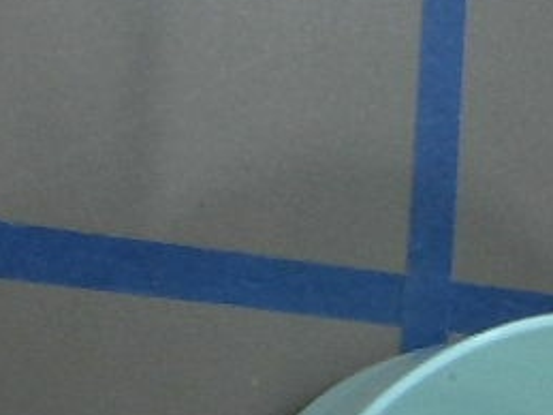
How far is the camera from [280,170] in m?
0.19

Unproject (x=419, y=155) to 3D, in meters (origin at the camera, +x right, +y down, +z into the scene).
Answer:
(0.028, -0.011, 0.202)

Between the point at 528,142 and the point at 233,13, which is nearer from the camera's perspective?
the point at 233,13

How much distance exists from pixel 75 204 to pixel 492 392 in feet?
0.28

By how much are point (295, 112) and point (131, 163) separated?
34mm

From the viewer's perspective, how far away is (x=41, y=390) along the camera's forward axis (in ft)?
0.58

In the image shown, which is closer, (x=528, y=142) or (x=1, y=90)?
(x=1, y=90)

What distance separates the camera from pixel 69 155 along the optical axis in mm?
178

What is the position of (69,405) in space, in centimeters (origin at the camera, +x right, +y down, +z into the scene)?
(-3.7, 3.5, 17.7)

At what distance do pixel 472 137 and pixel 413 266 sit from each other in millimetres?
29

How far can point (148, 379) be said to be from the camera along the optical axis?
18.2 cm

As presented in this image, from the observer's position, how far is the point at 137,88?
0.18 metres

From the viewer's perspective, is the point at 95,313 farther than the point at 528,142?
No

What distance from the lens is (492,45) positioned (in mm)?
209

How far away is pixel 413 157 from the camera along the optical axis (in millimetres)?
202

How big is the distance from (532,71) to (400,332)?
0.06m

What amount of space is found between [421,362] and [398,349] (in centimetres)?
5.1

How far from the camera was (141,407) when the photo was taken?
0.18 m

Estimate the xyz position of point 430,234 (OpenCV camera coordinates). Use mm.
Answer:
(30, 5, 203)

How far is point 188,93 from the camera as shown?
7.33 inches

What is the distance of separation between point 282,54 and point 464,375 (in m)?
0.07
